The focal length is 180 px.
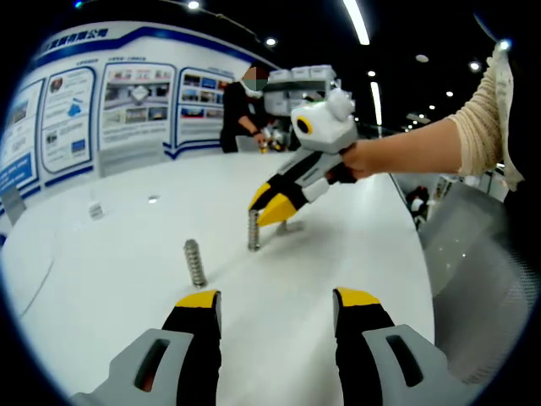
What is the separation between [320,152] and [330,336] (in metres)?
0.220

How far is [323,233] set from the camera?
0.302 m

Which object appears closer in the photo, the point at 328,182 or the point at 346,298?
the point at 346,298

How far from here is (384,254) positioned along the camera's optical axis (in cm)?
24.3

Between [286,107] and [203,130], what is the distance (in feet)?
4.209

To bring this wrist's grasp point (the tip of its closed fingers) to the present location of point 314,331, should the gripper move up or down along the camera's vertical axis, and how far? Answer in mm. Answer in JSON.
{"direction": "down", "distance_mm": 55}

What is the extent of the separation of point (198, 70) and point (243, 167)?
2025 mm

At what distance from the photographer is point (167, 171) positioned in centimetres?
69.1

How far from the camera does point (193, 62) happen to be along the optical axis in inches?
61.83

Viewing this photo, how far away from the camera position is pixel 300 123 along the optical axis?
212 mm

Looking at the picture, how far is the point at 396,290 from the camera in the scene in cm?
17.0

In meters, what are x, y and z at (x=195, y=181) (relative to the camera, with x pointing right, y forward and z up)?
(-0.256, 0.550, 0.085)

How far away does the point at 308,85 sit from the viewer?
7.056 feet

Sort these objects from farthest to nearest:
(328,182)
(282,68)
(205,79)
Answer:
1. (282,68)
2. (205,79)
3. (328,182)

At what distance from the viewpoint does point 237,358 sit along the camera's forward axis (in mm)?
105

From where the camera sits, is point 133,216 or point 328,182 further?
point 133,216

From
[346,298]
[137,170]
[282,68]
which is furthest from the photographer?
[282,68]

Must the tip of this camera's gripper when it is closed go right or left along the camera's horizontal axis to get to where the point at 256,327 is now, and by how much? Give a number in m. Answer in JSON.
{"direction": "left", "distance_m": 0.019}

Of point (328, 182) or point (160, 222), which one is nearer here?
point (328, 182)

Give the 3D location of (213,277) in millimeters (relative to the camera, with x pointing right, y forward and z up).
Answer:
(-70, 190, -82)

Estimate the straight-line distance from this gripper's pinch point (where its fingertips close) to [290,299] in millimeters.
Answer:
67

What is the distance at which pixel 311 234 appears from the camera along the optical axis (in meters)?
0.295

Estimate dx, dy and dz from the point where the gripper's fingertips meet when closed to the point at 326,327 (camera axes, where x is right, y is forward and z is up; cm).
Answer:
(4.7, 2.1, -5.5)

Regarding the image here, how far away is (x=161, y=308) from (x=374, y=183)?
2.798ft

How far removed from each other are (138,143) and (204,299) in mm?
1042

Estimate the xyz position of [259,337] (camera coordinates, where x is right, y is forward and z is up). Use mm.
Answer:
(-12, 126, -113)

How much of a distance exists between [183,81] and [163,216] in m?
2.226
